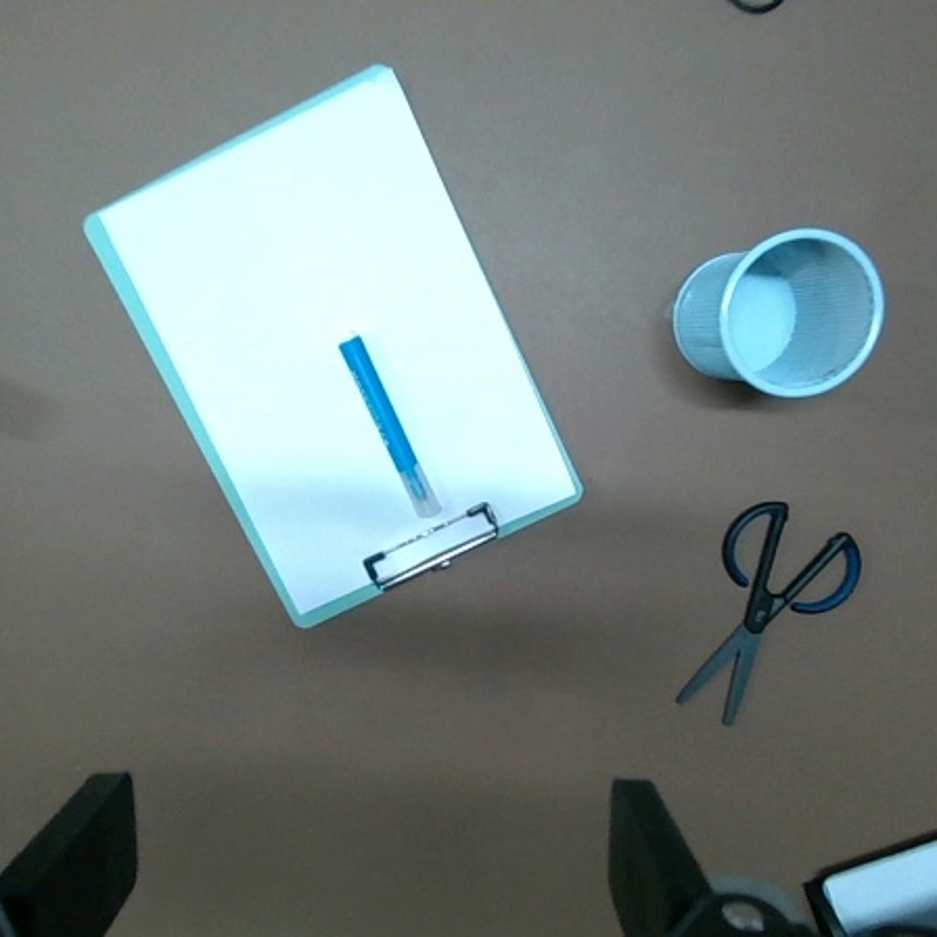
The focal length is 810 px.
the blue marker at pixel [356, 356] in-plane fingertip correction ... 3.6 cm to the left, 11.4 cm up
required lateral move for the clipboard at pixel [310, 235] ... left
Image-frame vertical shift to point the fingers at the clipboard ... up
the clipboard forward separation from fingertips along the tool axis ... 38.5 cm
